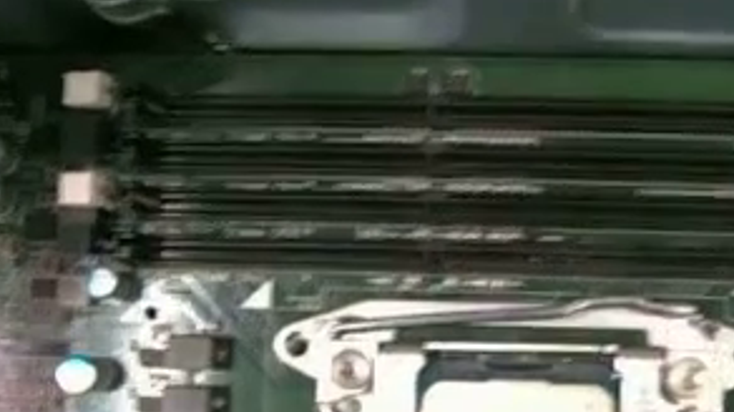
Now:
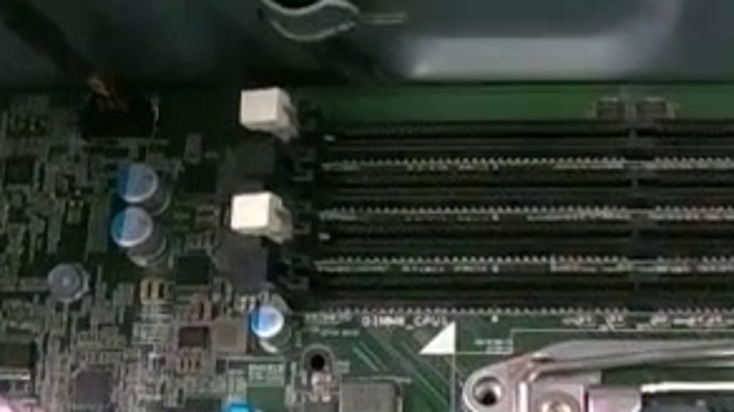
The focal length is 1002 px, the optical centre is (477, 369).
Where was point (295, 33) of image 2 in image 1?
[114, 17]
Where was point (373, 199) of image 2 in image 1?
[197, 167]
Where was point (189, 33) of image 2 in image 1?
[19, 13]
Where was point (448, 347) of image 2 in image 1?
[265, 303]
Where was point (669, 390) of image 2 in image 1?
[451, 349]
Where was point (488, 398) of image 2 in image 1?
[297, 349]
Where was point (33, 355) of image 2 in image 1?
out of view
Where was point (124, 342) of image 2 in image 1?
out of view
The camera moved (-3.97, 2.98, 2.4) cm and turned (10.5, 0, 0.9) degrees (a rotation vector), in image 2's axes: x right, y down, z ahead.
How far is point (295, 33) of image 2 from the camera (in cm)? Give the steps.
In image 1: (114, 17)
Lens distortion: small
With the camera's turn undone = (114, 17) rotated by (-10.5, 0, -0.9) degrees = (126, 218)
Shift in y = 218 - 33 = 185 px
Pixels from centre = 218 - 369 = -151 px
Depth = (focal length * move down - pixels from centre * move ahead) / shift = (1002 * 2.98 - (-151) * 2.4) / 185 = (2985.96 - (-362.4)) / 185 = 3348.36 / 185 = 18.1 cm
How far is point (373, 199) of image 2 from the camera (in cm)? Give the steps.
In image 1: (197, 167)
Lens distortion: small
With the camera's turn undone = (197, 167) rotated by (-10.5, 0, -0.9) degrees = (201, 358)
Shift in x = 201 - 373 = -172 px
Pixels from centre = 201 - 477 = -276 px
Depth = (focal length * move right - pixels from centre * move ahead) / shift = (1002 * (-3.97) - (-276) * 2.4) / (-172) = (-3977.94 - (-662.4)) / (-172) = -3315.54 / (-172) = 19.3 cm
